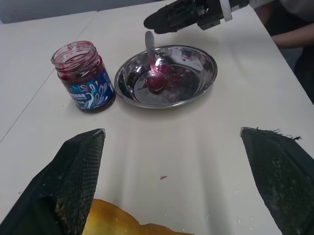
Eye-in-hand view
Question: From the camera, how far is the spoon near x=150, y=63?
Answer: 299 mm.

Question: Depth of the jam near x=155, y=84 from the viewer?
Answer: 280 mm.

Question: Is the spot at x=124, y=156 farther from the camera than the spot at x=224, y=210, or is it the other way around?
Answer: The spot at x=124, y=156.

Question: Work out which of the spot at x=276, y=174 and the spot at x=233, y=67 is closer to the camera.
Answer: The spot at x=276, y=174.

